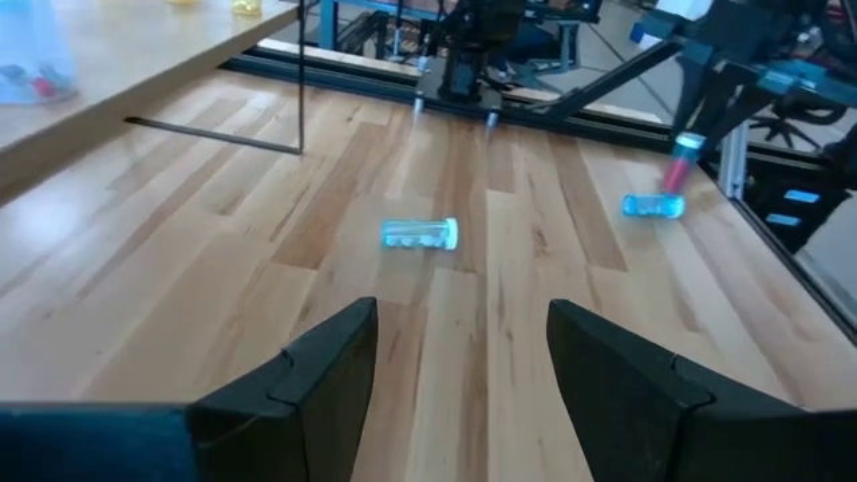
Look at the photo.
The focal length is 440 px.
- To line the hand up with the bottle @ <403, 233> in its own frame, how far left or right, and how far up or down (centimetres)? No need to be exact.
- 3 cm to the left, then 6 cm down.
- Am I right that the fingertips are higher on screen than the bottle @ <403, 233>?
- No.
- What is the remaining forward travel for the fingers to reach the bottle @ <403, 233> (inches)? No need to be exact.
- About 10 in.
